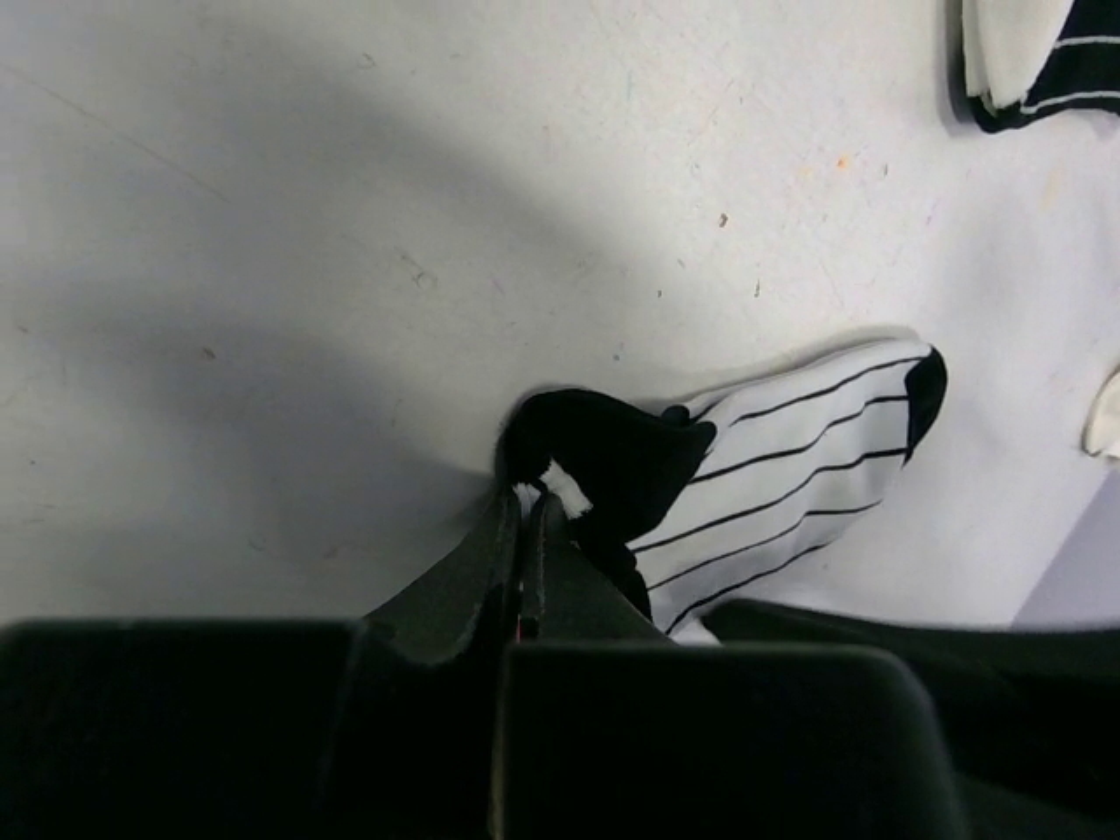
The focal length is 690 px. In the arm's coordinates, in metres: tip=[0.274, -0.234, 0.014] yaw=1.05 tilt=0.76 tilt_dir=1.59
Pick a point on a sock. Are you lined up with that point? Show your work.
Sock: pixel (776, 438)
Going straight down, the gripper lands at: (514, 493)
Offset right in the image ≈ 0.087 m
Offset up in the image ≈ -0.013 m, after correcting for the viewing angle (in raw pixels, the point is above the landing spot)
Image right, in the arm's axes = (cos(yaw), sin(yaw)) = (cos(1.05), sin(1.05)) = (0.498, 0.867)
Image up, in the arm's axes = (-sin(yaw), cos(yaw)) = (-0.867, 0.498)
Move = offset right × image right + offset up × image up = 0.087 × (0.498, 0.867) + (-0.013) × (-0.867, 0.498) = (0.055, 0.069) m
Goal = tip + move = (0.274, -0.234) + (0.055, 0.069) = (0.329, -0.165) m
Distance to move = √(0.055² + 0.069²) = 0.088 m
Lined up (within 0.02 m)? 0.088 ≥ 0.02, so no
